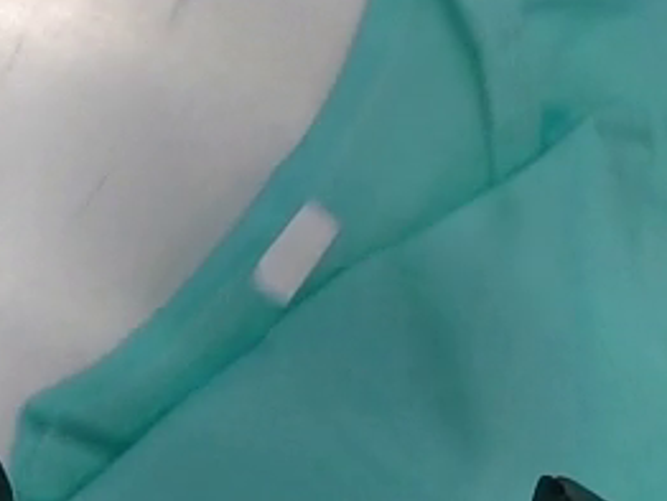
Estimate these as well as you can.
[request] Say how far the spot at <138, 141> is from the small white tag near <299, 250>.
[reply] They're about 5.5 cm apart.
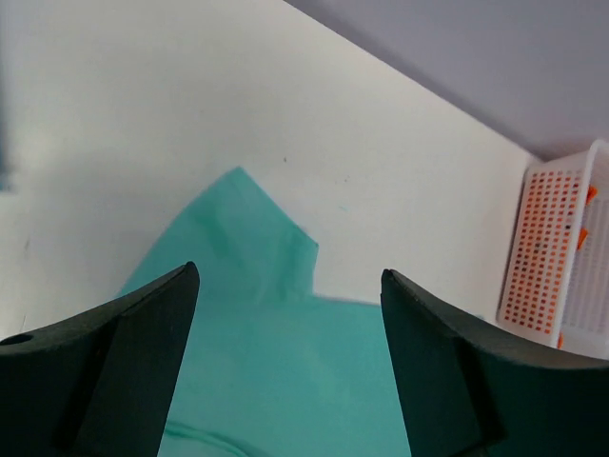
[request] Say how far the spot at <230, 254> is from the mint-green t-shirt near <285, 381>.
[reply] They're about 15.9 cm apart.
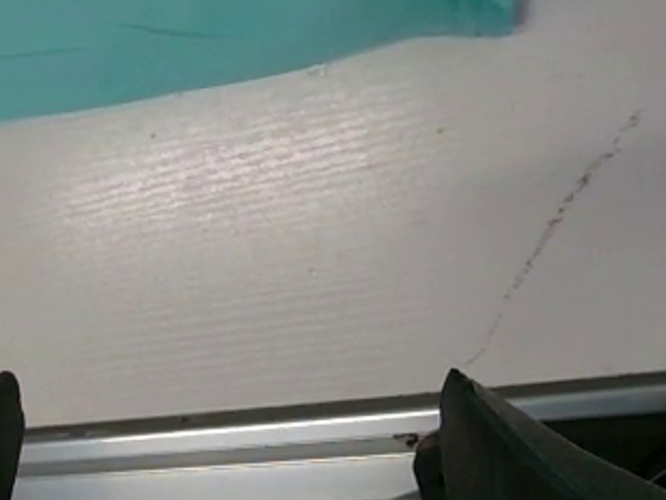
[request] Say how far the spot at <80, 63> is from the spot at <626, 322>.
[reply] They're about 19.5 cm apart.
